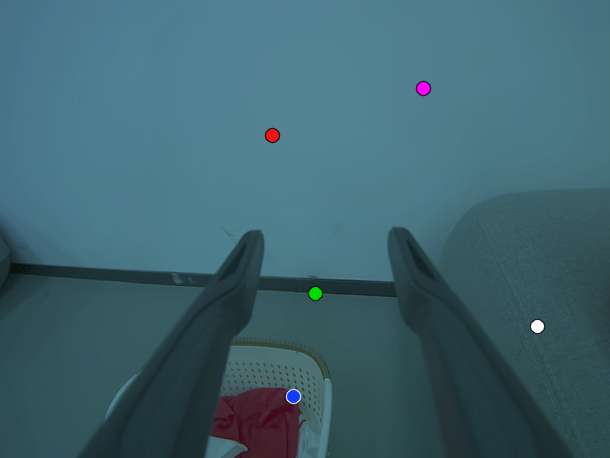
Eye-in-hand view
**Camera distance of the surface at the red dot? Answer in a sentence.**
It's about 23.1in away.

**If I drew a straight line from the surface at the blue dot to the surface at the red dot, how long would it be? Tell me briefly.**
roughly 17.9in

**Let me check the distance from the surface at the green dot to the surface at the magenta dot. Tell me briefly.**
roughly 21.2in

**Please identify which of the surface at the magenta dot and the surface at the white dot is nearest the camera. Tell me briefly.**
The surface at the white dot, I think.

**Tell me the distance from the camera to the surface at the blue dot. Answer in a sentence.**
I'd say 19.4in.

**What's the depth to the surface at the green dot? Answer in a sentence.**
It's 32.9in away.

